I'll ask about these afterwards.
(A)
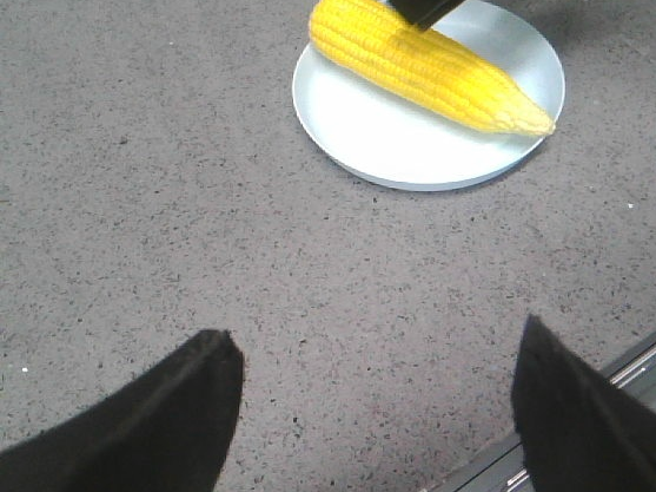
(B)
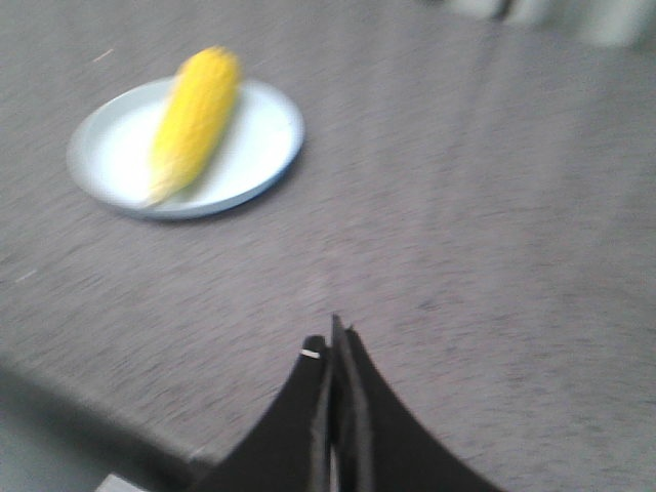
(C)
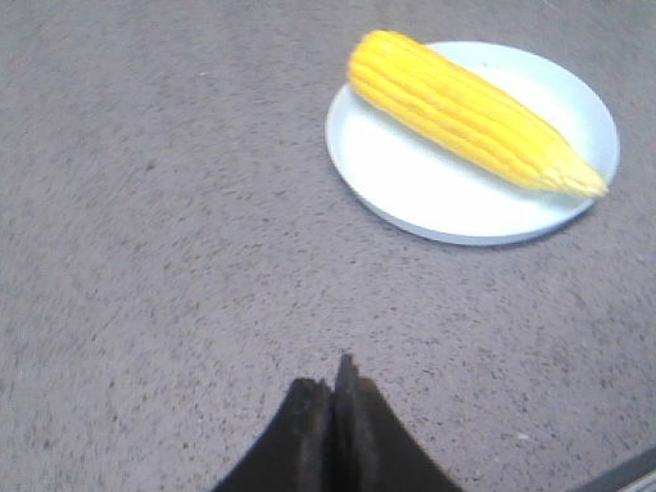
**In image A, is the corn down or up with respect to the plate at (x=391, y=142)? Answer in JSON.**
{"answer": "up"}

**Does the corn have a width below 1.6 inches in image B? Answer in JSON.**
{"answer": false}

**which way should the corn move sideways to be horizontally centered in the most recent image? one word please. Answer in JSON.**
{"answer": "left"}

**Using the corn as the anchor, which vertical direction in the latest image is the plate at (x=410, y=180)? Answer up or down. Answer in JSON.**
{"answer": "down"}

